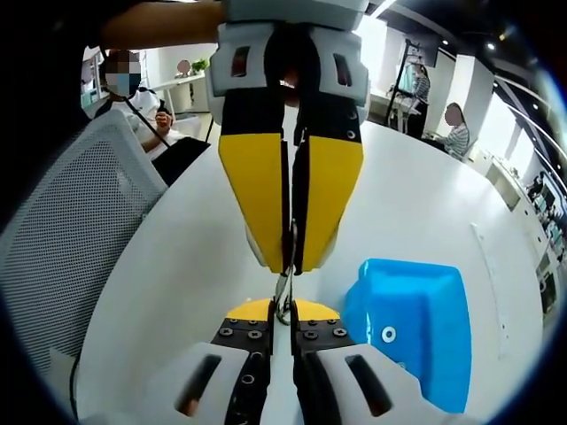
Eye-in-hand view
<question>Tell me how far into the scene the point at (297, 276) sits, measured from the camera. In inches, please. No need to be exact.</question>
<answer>7 in</answer>
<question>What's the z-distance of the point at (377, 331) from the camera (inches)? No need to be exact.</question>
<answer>5 in</answer>
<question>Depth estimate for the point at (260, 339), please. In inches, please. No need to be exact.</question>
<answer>3 in</answer>
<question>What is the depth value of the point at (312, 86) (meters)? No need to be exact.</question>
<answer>0.06 m</answer>
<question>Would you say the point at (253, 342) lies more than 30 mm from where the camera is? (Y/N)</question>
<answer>Y</answer>
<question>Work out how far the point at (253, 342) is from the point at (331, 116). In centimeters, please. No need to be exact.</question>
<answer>9 cm</answer>
